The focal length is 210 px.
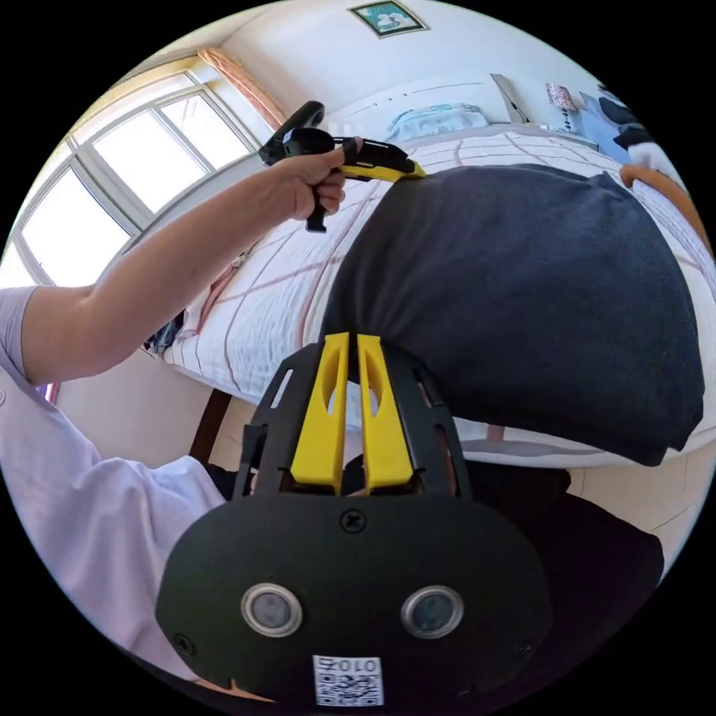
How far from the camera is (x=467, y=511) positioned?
44 millimetres

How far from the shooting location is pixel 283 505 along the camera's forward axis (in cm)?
4.7

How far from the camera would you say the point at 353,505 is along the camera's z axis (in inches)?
1.88

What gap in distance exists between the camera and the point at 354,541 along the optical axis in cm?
4.1

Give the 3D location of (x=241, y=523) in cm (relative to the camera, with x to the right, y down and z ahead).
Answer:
(-3.1, 4.2, 4.1)

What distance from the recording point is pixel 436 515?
45 millimetres

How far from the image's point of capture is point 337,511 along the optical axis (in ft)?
0.15

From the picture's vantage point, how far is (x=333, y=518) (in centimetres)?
4.5

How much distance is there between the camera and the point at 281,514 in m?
0.04

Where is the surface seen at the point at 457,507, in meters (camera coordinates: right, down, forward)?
(0.027, 0.038, 0.045)

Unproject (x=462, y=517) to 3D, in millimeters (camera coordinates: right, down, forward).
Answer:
(28, 41, 43)

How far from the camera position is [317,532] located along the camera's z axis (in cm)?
4.2
